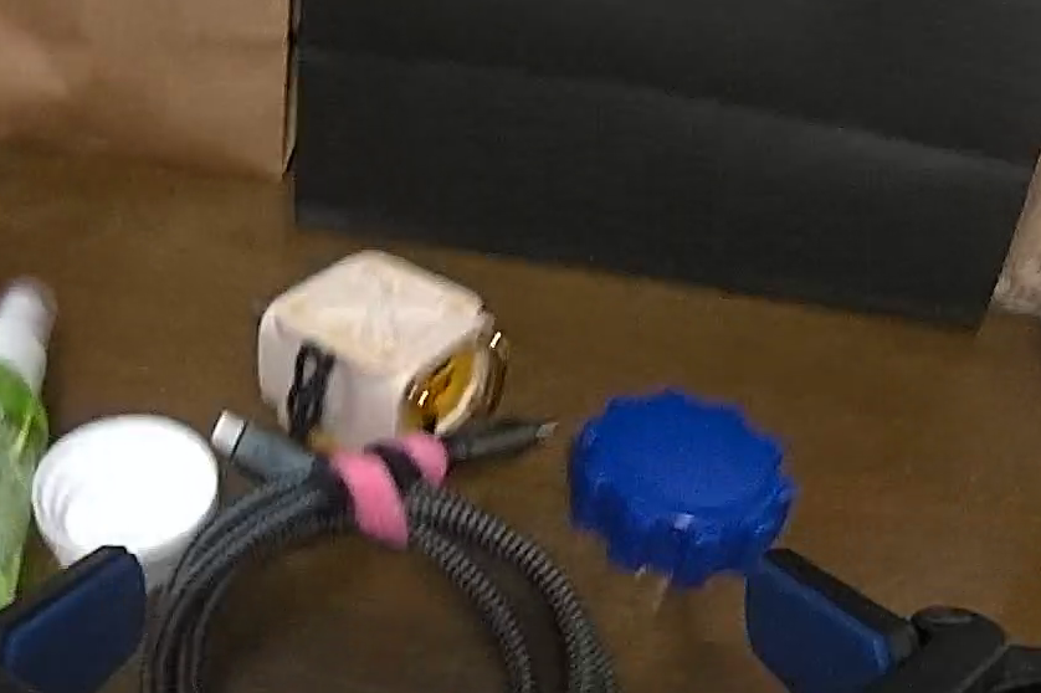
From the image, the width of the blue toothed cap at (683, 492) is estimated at 5 centimeters.
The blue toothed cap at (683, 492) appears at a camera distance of 20 centimeters.
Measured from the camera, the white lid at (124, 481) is 19 centimeters away.
